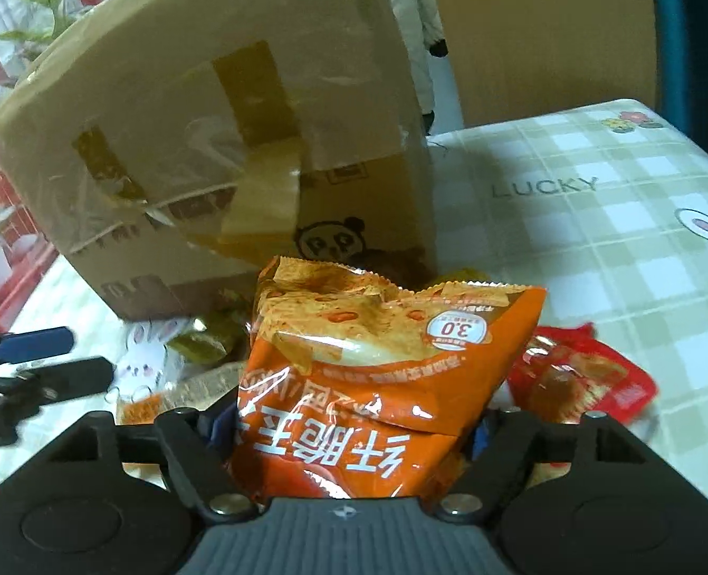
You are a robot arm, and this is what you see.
- foreground pick, the red snack packet at (585,379) vs the orange chip bag at (374,384): the orange chip bag
- pixel (87,238) camera distance: 24.5cm
- distance from pixel (661,164) to the red snack packet at (585,379): 25.1cm
- farther one between pixel (661,164) and pixel (380,142): pixel (661,164)
- shallower of pixel (605,26) and pixel (528,19): pixel (605,26)
- pixel (508,422) distance from viewpoint: 8.4cm
- pixel (606,545) camera depth: 3.9cm
